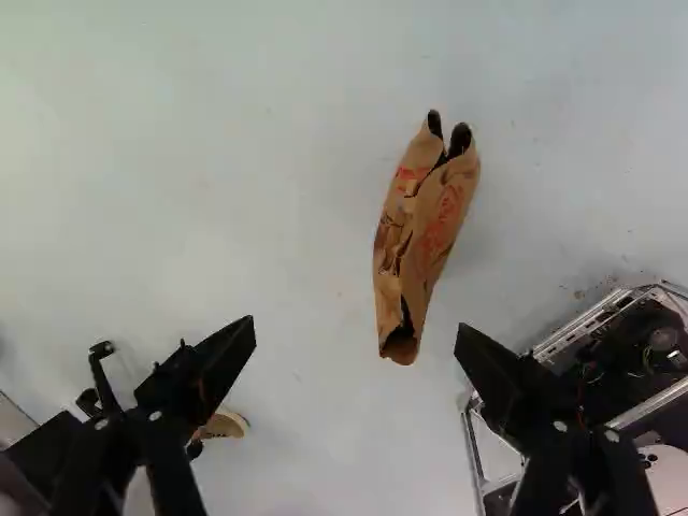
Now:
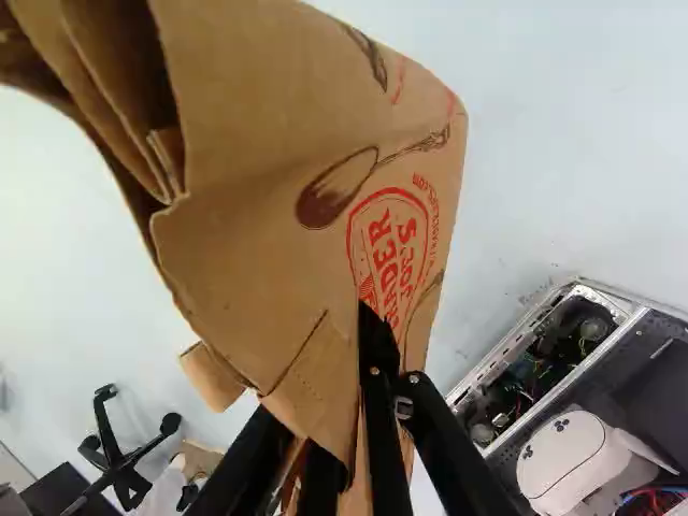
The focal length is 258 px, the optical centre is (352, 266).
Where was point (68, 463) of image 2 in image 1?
[67, 412]
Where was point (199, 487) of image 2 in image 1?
[206, 444]
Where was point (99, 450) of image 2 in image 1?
[98, 403]
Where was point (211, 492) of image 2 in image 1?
on the gripper
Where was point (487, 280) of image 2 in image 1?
[542, 268]
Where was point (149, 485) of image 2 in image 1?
hidden
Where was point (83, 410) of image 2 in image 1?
[78, 363]
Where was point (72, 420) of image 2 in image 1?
[68, 372]
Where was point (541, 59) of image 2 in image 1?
out of view
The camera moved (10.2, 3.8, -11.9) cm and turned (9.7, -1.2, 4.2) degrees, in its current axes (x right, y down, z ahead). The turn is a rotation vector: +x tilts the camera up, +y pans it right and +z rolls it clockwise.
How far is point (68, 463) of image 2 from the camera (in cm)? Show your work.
Match in image 1: (67, 412)
Lens distortion: too large to triangulate
Estimated depth ≈ 132.1 cm
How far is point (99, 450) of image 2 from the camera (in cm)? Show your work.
Match in image 1: (98, 403)
Lens distortion: too large to triangulate
Estimated depth ≈ 115.7 cm
